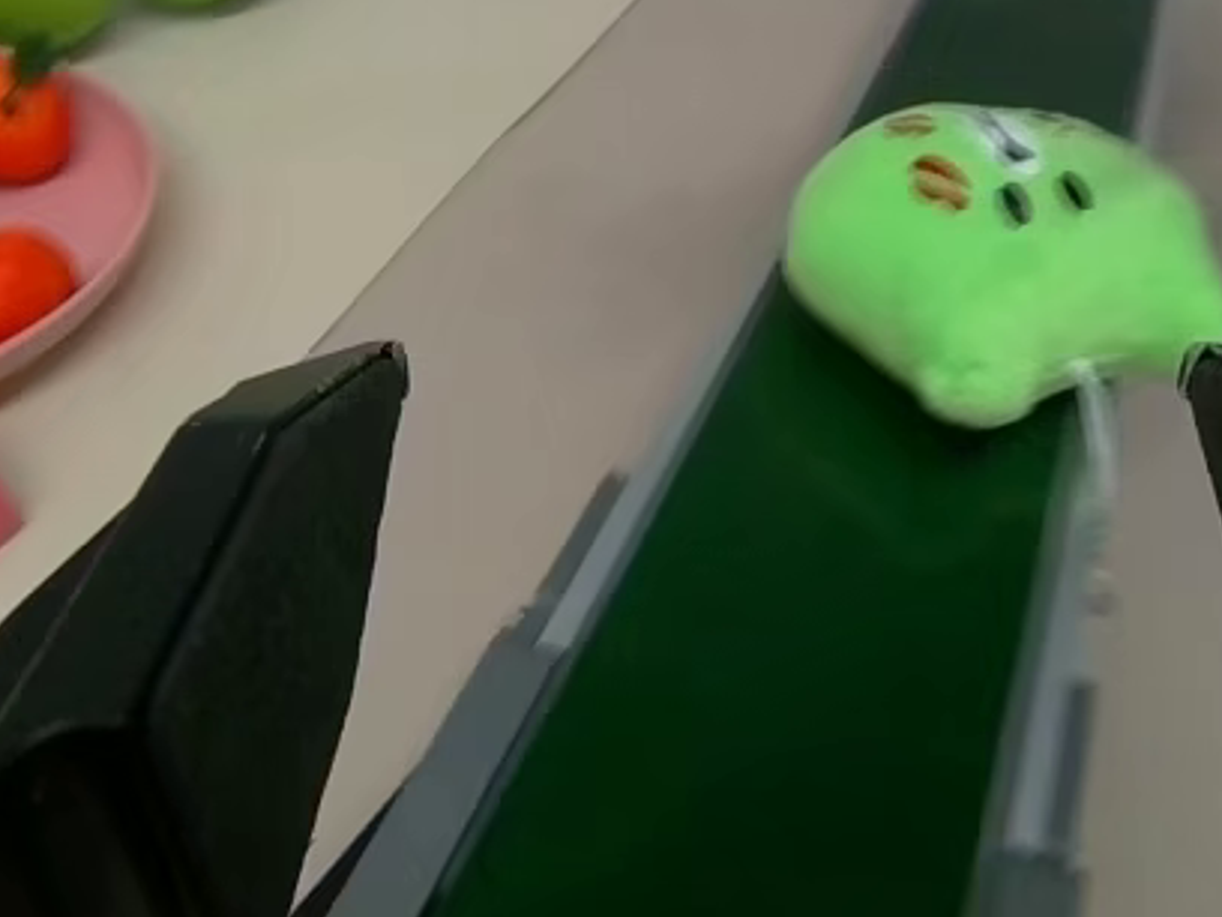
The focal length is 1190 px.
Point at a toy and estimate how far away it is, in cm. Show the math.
Pixel: (1004, 265)
Edge pixels: (810, 311), (1191, 194)
Size in the image = √((1191 − 810)² + (311 − 194)²) = 399 px
Real size ≈ 9.2 cm
Depth = focal length × real size ÷ size in the image = 1190 × 9.2 ÷ 399 = 27.4 cm
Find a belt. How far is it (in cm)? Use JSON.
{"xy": [846, 693], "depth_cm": 22.1}
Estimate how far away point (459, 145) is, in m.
0.45
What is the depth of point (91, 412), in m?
0.34
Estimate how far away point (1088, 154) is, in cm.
27.0
